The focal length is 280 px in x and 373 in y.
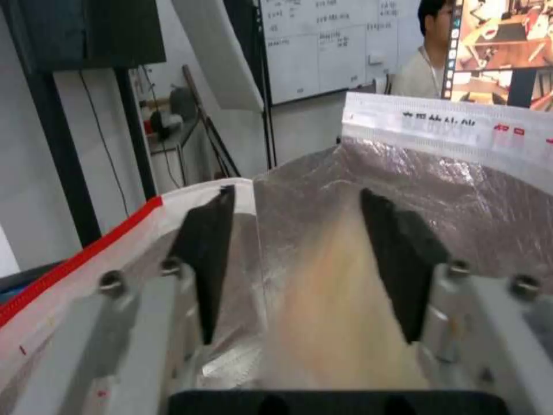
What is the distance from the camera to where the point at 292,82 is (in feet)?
8.516

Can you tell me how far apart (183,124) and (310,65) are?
1232mm

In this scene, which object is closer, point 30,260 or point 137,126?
point 30,260

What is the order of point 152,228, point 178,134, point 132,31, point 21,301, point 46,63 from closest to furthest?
point 21,301, point 152,228, point 46,63, point 132,31, point 178,134

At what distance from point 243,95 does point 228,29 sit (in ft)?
1.124

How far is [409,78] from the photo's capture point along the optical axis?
5.383 feet

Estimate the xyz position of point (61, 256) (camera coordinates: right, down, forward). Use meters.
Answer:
(-0.629, 0.107, 0.811)

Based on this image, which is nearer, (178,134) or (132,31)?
(132,31)

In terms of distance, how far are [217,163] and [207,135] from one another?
9.50 inches

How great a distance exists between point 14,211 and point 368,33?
2732 millimetres

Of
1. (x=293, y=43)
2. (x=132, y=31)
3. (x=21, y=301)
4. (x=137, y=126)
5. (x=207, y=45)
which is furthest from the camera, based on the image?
(x=293, y=43)

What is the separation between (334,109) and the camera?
114.38 inches

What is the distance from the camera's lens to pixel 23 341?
185 millimetres

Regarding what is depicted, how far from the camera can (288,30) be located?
2486 millimetres

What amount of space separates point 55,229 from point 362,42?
102.93 inches

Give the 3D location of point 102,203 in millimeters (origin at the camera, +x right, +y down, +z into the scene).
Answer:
(-664, -14, 1064)

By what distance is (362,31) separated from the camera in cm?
259.3

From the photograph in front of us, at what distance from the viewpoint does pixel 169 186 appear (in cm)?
171.4

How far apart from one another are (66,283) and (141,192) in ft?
4.248

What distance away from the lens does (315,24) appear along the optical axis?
250.4 cm

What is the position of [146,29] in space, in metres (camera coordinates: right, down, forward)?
(-0.524, -0.537, 1.115)

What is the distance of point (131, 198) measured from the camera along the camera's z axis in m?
1.278

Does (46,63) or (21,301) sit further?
(46,63)
